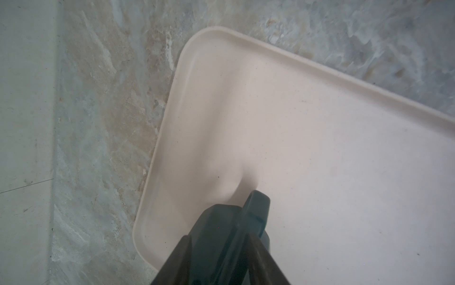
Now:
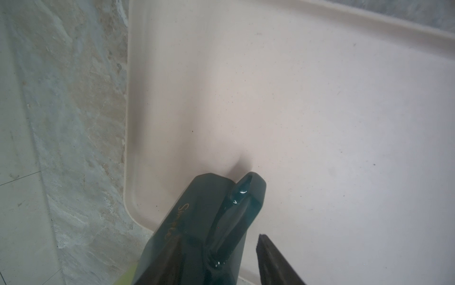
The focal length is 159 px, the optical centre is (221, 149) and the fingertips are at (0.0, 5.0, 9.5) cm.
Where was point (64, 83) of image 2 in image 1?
[99, 107]
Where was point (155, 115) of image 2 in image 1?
[183, 153]
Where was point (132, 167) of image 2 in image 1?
[149, 198]
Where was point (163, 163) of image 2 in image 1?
[182, 202]
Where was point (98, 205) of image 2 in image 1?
[104, 226]
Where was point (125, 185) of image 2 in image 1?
[138, 215]
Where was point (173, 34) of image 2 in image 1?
[216, 85]
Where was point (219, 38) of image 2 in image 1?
[261, 97]
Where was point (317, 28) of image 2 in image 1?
[366, 108]
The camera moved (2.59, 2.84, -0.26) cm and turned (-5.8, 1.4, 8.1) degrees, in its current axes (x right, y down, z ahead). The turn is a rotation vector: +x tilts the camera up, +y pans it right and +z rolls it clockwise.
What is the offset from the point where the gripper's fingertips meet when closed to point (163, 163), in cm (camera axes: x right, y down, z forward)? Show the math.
Match in image 1: (182, 202)
Lens distortion: small, but non-square pixels can throw off triangulation
Depth by eye ~ 19.3 cm
Right of the camera = (x - centre x) * depth / focal length = (163 - 221) * 19.3 / 159 = -7.0 cm
Down from the camera = (y - centre y) * depth / focal length = (163 - 149) * 19.3 / 159 = 1.7 cm
Offset = (right, down, depth) - fingertips = (-7.0, 1.7, 19.3) - (0.0, 5.0, 9.5) = (-7.0, -3.3, 9.8) cm
Would the fingertips close on that exact spot? no
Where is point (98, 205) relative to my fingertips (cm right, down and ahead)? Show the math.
Match in image 1: (104, 226)
Lens distortion: small
Corrected for the turn = (104, 226) rotated by (5.8, -1.4, -8.1) degrees = (114, 223)
Disparity in y = 223 - 205 = 18 px
Pixels from centre = 223 - 149 = 74 px
Depth = (focal length * move down - pixels from centre * move ahead) / disparity = (159 * 2.84 - 74 * (-0.26)) / 18 = (451.56 - (-19.24)) / 18 = 470.8 / 18 = 26.2 cm
Right of the camera ~ -20.2 cm
Down from the camera ~ 8.5 cm
Offset = (right, down, depth) - fingertips = (-20.2, 8.5, 26.2) - (0.0, 5.0, 9.5) = (-20.2, 3.5, 16.7) cm
Would the fingertips close on that exact spot? no
